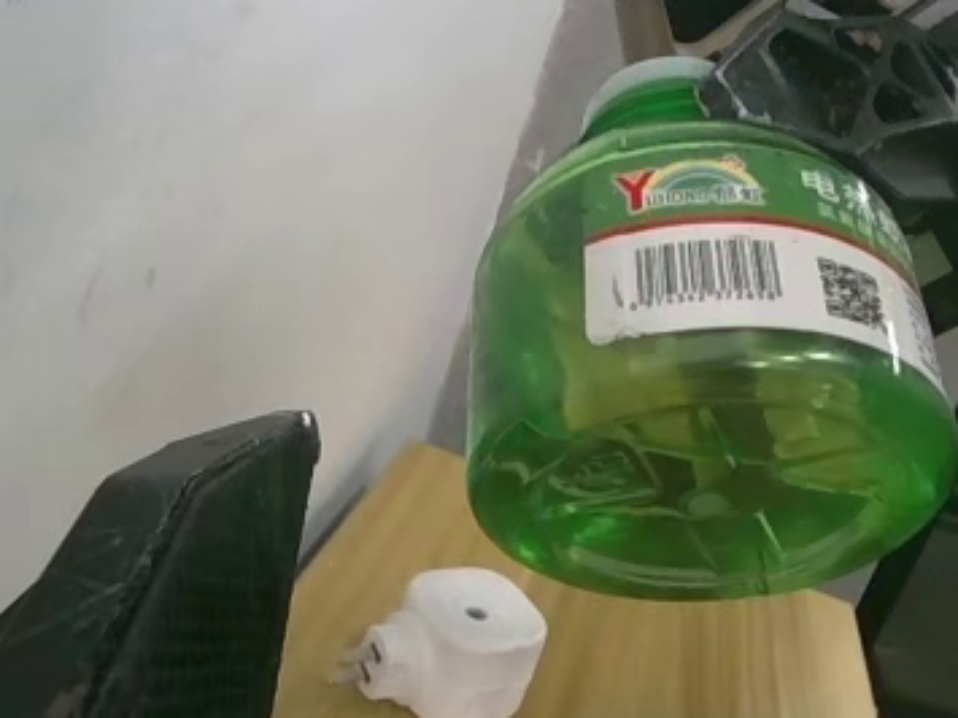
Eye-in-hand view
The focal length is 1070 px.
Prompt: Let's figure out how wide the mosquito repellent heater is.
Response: 7 cm wide.

